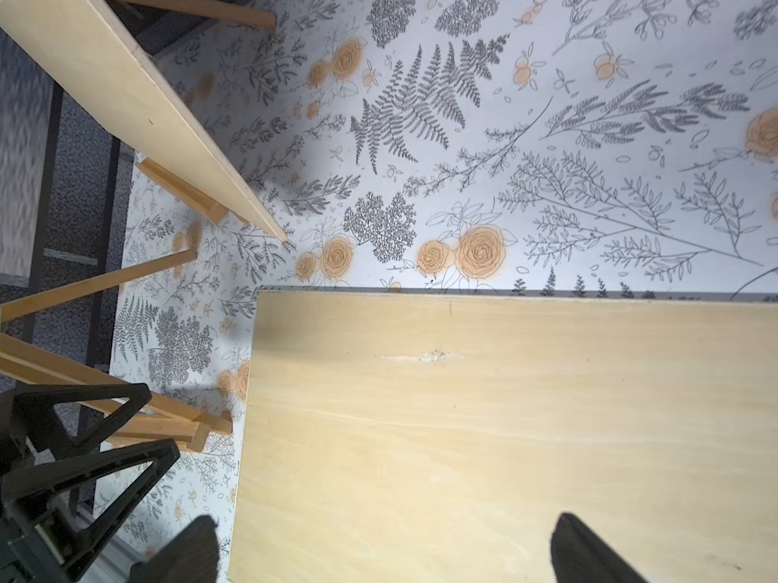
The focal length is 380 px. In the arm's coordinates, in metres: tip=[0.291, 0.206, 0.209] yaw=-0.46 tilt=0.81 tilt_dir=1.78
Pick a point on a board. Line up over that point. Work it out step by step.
Board: at (445, 420)
Going straight down, the gripper lands at: (538, 439)
Error right in the image: about -0.068 m
Error up in the image: about 0.008 m
Image right, in the arm's axes = (cos(yaw), sin(yaw)) = (cos(-0.46), sin(-0.46)) = (0.896, -0.444)
Image up, in the arm's axes = (-sin(yaw), cos(yaw)) = (0.444, 0.896)
Move = error right * image right + error up * image up = -0.068 * (0.896, -0.444) + 0.008 * (0.444, 0.896) = (-0.057, 0.037) m
Goal = tip + move = (0.291, 0.206) + (-0.057, 0.037) = (0.234, 0.243) m
Distance to move = sqrt((-0.057)^2 + 0.037^2) = 0.068 m
Lined up before the move (within 0.02 m)? 0.068 >= 0.02, so no
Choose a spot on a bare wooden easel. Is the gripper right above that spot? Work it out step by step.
Bare wooden easel: at (172, 420)
Going straight down, the gripper lands at: (538, 439)
Error right in the image: about -0.361 m
Error up in the image: about -0.006 m (measured parallel to the ground, though from here the point appears above the landing spot)
Image right, in the arm's axes = (cos(yaw), sin(yaw)) = (cos(-0.46), sin(-0.46)) = (0.896, -0.444)
Image up, in the arm's axes = (-sin(yaw), cos(yaw)) = (0.444, 0.896)
Move = error right * image right + error up * image up = -0.361 * (0.896, -0.444) + (-0.006) * (0.444, 0.896) = (-0.326, 0.155) m
Goal = tip + move = (0.291, 0.206) + (-0.326, 0.155) = (-0.035, 0.361) m
Distance to move = sqrt((-0.326)^2 + 0.155^2) = 0.361 m
Lined up (within 0.02 m)? 0.361 >= 0.02, so no
